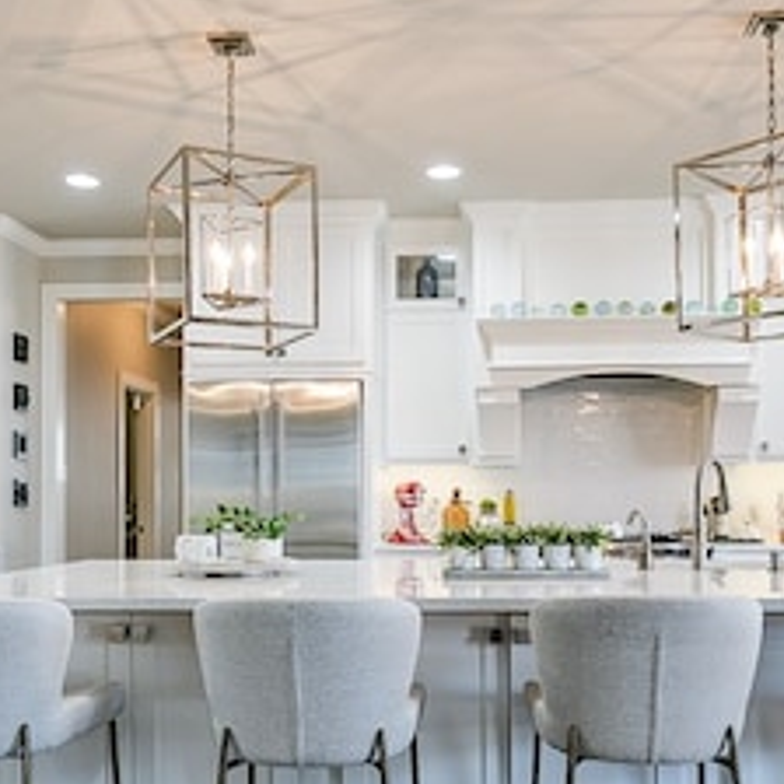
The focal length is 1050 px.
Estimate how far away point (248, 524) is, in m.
3.21
